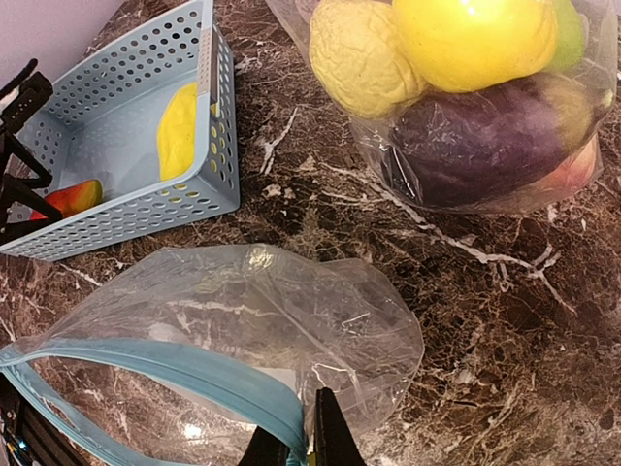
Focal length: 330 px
- Is the spot at <399, 190> less than 8 centimetres from the camera? (Y/N)
- N
- Tell me which of the spot at <209, 213> and the spot at <304, 321> is more distant from the lens. Reply in plain English.
- The spot at <209, 213>, by depth.
- What's the 3D distance the spot at <399, 190> to the spot at <389, 230>? Reply in plain English.
- Straight line: 4.5 centimetres.
- Say the depth of the spot at <589, 257>. Reply in plain English.
- 18.5 centimetres, roughly.
- How far is it from the spot at <107, 223> over to the spot at <589, 257>? Reply in plain English.
- I get 37.9 centimetres.
- Tell me the distance from the camera to the spot at <389, 230>. Reply in plain English.
- Maybe 23.4 centimetres.
- How far is the spot at <107, 223> from where the picture was taken? Reply in plain English.
- About 23.7 centimetres from the camera.
- Guess how far the spot at <89, 453> is from the lens. Reply in plain English.
- Its depth is about 24.3 centimetres.
